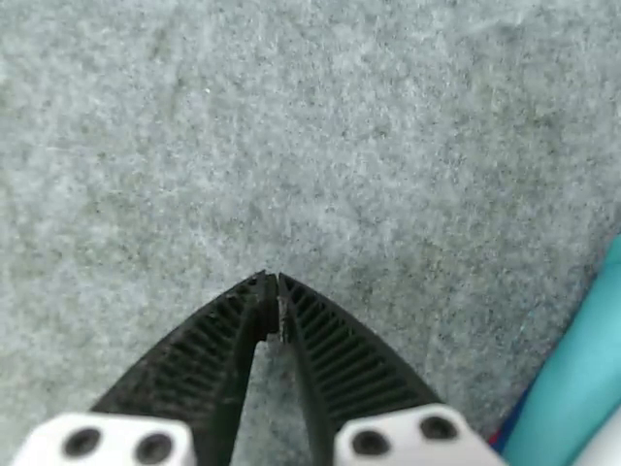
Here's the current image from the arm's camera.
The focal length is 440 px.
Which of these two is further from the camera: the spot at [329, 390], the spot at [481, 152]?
the spot at [481, 152]

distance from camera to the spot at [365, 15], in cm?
15.1 centimeters

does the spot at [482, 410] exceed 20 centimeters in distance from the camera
no

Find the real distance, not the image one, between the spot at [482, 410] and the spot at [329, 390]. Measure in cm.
8.9 centimeters

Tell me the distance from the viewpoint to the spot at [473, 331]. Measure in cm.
15.0 centimeters

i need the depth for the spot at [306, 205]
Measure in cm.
14.7 centimeters

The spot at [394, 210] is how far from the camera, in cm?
14.9 centimeters

